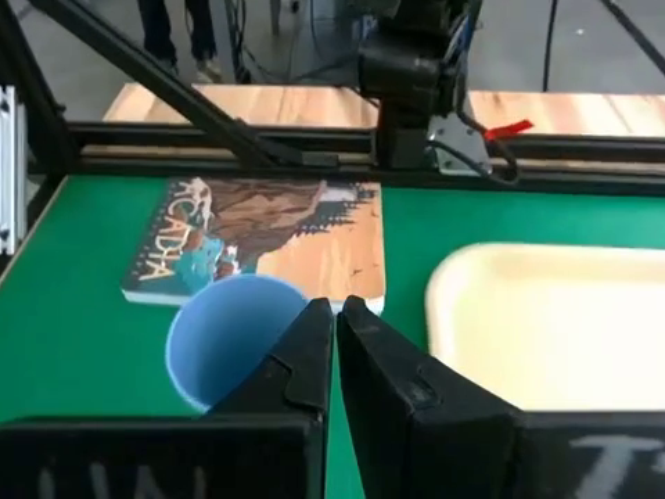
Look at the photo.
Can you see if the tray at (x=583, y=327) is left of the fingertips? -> no
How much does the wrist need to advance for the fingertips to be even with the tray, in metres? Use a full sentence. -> Measured along the approach axis, the fingertips are short of the tray by 0.198 metres.
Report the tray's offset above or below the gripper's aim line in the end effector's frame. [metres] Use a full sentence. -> Viewed through the wrist-mounted camera, the tray is displaced vertically from the gripper's boresight by 0.121 metres down.
